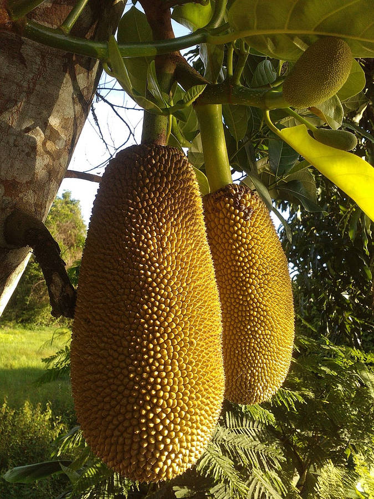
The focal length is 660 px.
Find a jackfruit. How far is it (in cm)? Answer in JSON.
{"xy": [148, 319], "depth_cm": 79.6}
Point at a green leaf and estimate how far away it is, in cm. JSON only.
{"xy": [136, 34], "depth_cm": 105.8}
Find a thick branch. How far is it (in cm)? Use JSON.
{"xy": [45, 257], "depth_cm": 82.3}
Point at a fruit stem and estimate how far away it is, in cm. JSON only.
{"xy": [214, 145], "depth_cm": 106.3}
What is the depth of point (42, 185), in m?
0.901
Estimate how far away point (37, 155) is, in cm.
88.9
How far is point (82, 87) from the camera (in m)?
0.942
